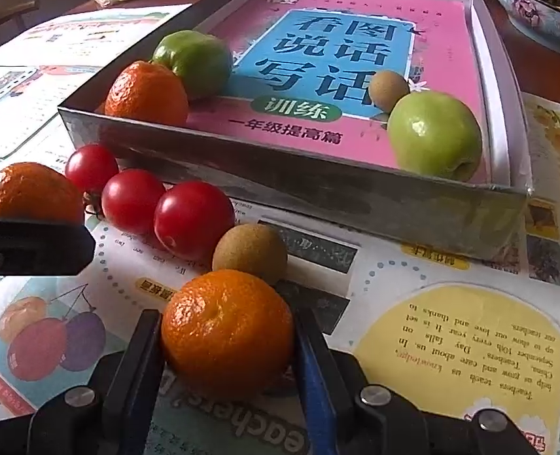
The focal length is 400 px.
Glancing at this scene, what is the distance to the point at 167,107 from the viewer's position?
179mm

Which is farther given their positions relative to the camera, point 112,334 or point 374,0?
point 374,0

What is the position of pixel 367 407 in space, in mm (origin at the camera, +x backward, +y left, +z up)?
(-78, -19, -38)

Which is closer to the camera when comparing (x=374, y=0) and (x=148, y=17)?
(x=374, y=0)

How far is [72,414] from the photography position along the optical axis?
6.8 cm

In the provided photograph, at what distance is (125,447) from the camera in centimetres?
6.8

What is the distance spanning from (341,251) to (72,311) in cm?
11.3

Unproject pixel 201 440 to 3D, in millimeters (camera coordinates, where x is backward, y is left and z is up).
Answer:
(-113, 23, -68)

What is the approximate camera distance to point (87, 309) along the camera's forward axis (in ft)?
0.482

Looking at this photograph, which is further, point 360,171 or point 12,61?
point 12,61

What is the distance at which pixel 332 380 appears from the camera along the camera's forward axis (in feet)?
0.286

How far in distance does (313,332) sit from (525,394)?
0.287 feet

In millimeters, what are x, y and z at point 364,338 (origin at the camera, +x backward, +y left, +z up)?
(-137, -30, -39)

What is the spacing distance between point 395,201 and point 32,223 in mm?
126

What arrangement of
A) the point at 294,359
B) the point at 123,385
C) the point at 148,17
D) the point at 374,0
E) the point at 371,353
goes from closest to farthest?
the point at 123,385 < the point at 294,359 < the point at 371,353 < the point at 374,0 < the point at 148,17

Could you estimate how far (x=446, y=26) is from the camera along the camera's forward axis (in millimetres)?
299

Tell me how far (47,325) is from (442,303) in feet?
0.520

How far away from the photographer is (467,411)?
0.380 ft

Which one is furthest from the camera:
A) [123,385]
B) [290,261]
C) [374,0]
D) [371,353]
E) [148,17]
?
[148,17]

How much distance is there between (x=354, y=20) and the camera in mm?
311

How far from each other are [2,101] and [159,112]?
22.7cm

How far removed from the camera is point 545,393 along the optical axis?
116 millimetres

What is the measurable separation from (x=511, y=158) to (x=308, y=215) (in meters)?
0.098
